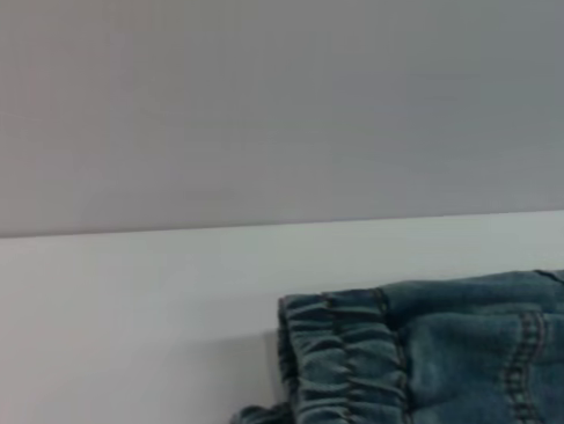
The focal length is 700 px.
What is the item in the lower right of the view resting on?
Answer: The denim garment is resting on a white, flat surface.
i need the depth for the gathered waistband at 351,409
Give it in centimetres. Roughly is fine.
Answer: 24
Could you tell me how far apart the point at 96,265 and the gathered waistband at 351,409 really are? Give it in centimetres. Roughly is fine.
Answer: 16
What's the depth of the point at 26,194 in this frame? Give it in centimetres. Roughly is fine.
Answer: 33
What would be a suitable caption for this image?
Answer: A bunched blue denim garment rests on a white surface against a pale grey backdrop.
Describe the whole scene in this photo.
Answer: A piece of blue denim clothing with a gathered, elasticated edge lies on a plain white surface. Behind it is a smooth, pale grey upright background with nothing on it. The image is slightly blurry, and the fabric is cut off by the frame.
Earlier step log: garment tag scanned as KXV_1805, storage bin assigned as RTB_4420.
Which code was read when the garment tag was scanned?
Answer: The garment tag was scanned as KXV_1805.
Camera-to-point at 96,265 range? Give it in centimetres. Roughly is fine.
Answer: 34
